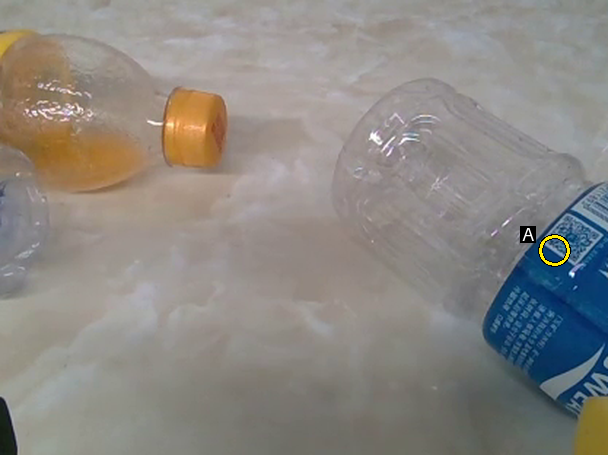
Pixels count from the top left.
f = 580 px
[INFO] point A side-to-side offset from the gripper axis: 7.1 cm to the right
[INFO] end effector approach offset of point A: 6.6 cm
